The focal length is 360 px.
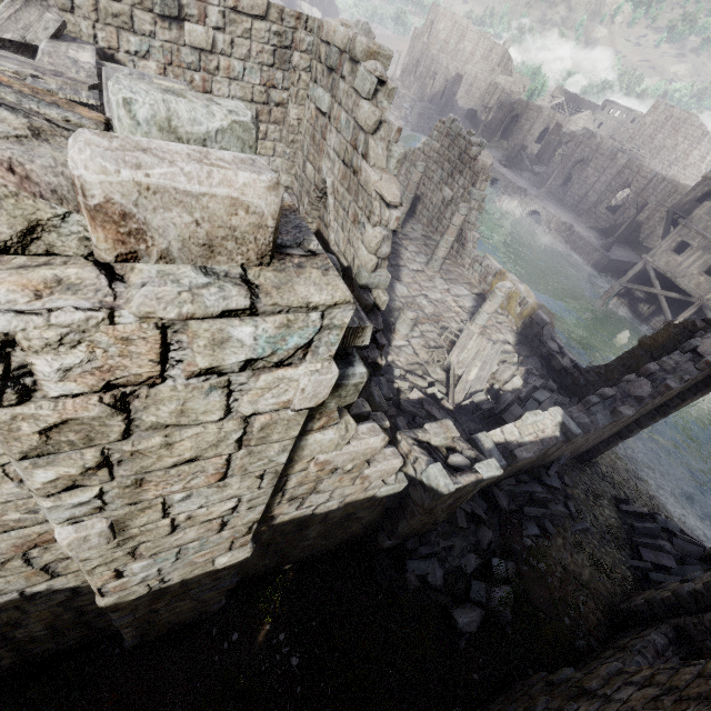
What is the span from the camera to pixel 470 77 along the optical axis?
69250 millimetres

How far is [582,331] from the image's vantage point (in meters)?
25.3

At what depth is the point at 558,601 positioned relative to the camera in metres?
8.41

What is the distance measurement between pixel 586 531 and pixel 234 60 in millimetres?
15683

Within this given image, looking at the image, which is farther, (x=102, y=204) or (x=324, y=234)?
(x=324, y=234)

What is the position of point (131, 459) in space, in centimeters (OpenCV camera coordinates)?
(-106, 49, 168)

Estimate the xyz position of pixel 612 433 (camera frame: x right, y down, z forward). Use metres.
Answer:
(8.61, 2.62, 11.90)

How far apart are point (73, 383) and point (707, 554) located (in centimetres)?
1594

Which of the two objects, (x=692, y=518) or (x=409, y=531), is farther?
(x=692, y=518)

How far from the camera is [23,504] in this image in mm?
2125

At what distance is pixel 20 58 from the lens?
14.0 feet

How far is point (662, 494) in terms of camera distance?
15.1 meters

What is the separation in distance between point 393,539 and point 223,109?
7.34 metres

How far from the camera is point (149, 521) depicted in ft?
7.48

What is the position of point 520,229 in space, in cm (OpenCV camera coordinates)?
(1705, -1303, 3675)

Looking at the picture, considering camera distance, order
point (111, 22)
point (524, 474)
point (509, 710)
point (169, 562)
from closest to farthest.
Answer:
point (169, 562), point (509, 710), point (111, 22), point (524, 474)

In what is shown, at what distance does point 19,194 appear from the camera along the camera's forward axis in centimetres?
101

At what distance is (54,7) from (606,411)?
14160 mm

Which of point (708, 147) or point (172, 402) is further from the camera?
point (708, 147)

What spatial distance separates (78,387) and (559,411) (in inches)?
382

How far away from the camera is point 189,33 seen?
7820 millimetres

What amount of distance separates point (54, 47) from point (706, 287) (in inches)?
1294

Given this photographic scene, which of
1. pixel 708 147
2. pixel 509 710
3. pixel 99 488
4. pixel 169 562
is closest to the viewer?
pixel 99 488
